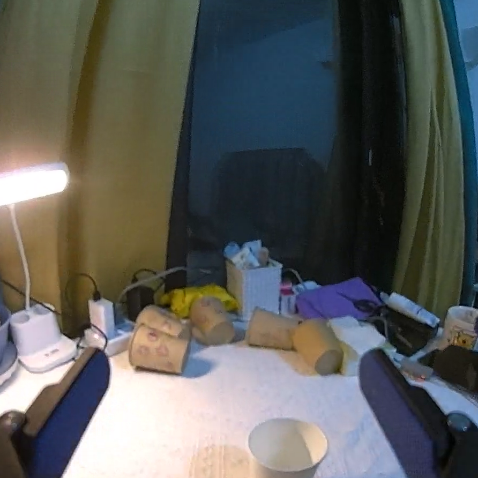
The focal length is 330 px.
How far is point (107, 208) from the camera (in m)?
0.552
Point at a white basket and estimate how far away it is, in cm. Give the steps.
Pixel: (256, 287)
Opposite edges: (228, 289), (279, 289)
Size in pixels = 279 - 228 = 51 px
Real size ≈ 11.4 cm
Distance from the camera = focal length × real size / size in pixels = 330 × 11.4 / 51 = 73.8 cm
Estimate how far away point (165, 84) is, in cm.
52.5
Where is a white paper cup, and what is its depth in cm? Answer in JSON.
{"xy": [286, 449], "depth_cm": 28.4}
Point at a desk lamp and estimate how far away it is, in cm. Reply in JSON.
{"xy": [42, 345], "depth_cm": 48.2}
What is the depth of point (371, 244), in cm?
119.9
